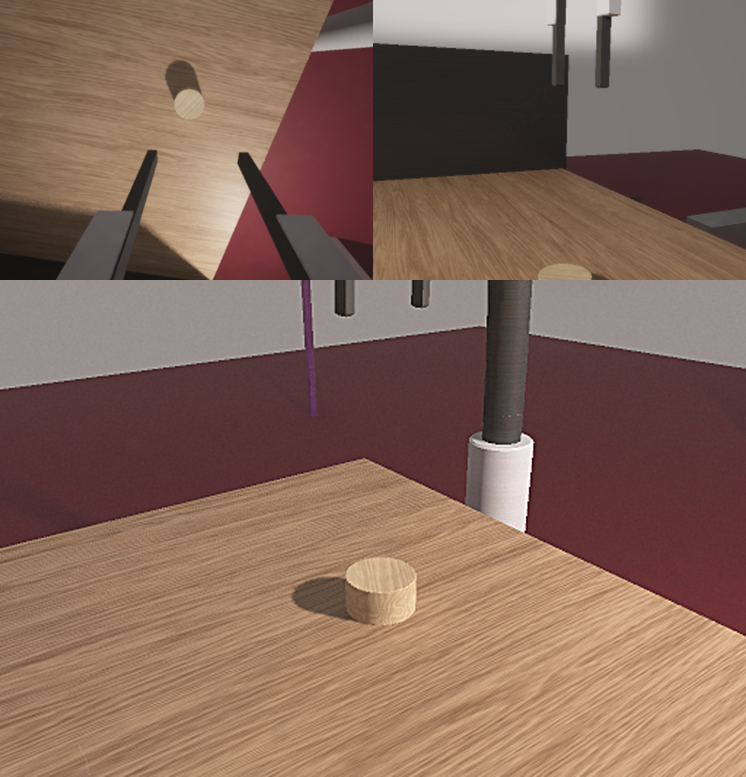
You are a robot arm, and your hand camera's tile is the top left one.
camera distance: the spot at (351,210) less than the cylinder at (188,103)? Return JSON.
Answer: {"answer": false}
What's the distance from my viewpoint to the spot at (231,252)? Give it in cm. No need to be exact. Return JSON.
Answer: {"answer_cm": 159}
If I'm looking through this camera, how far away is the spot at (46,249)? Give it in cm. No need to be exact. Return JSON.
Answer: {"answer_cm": 59}
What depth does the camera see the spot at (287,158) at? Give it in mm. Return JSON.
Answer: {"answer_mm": 1179}
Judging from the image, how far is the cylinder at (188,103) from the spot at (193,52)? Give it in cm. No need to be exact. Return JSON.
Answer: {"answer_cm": 10}
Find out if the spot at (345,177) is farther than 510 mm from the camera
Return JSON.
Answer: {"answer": true}
